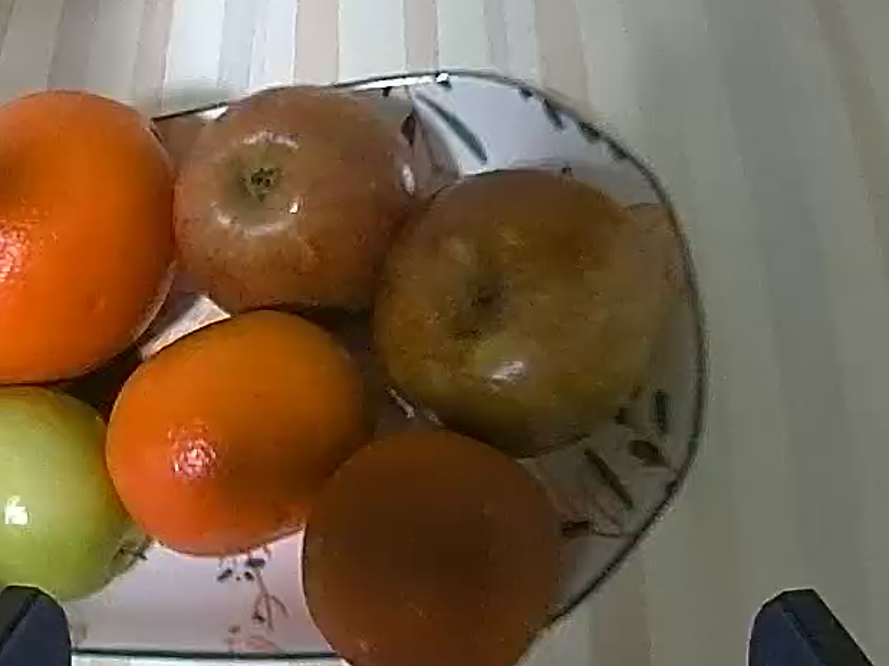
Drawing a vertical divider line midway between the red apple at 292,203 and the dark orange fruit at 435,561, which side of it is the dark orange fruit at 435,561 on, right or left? Right
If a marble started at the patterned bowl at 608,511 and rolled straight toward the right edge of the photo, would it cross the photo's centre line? No
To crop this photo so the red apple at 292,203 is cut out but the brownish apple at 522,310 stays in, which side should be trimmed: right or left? Left
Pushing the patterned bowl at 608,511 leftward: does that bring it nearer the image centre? Yes
